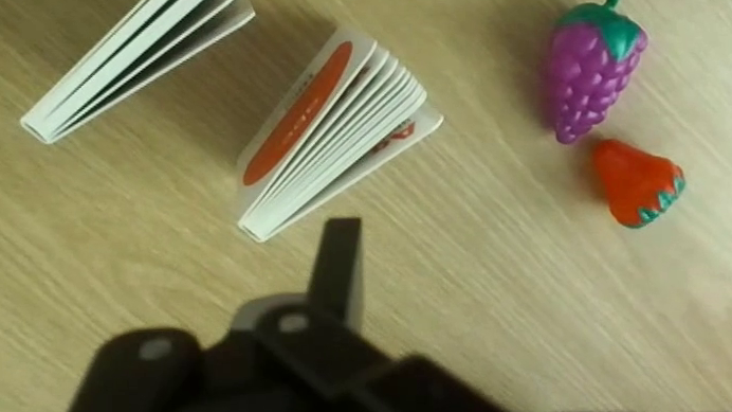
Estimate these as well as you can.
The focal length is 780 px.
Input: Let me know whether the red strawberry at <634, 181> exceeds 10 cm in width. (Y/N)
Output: N
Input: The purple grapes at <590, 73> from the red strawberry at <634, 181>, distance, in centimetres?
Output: 7.4 cm
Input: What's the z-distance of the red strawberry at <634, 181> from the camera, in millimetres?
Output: 429 mm
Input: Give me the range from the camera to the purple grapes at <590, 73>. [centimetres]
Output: 39.2 cm
